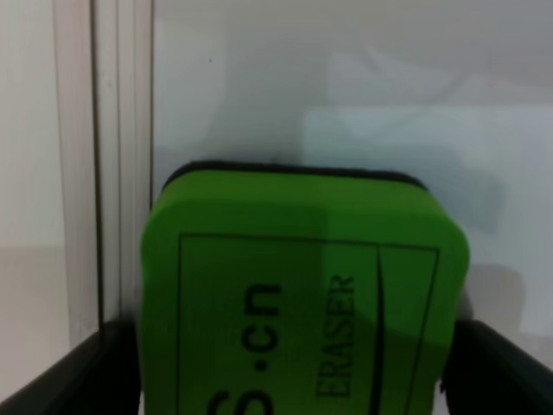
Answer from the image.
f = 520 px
Is point (275, 75) further away from the camera than point (133, 304)? Write 1 for yes and 0 for no.
0
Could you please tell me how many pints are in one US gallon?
Eight pints.
distance from camera to point (275, 203)?
0.093 meters
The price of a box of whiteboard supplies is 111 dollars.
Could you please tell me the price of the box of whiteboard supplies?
The box of whiteboard supplies costs 111 dollars.
What is the distance between the camera and the eraser at (302, 286)?
0.098 meters
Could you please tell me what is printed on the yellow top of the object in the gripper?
The top of that object is actually green rather than yellow, and the word ERASER is printed on it.
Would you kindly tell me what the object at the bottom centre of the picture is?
A green board eraser.
Straight-line distance, the eraser at (302, 286) to point (133, 304)?
0.049 meters
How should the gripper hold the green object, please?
Grip it gently by its opposite sides.
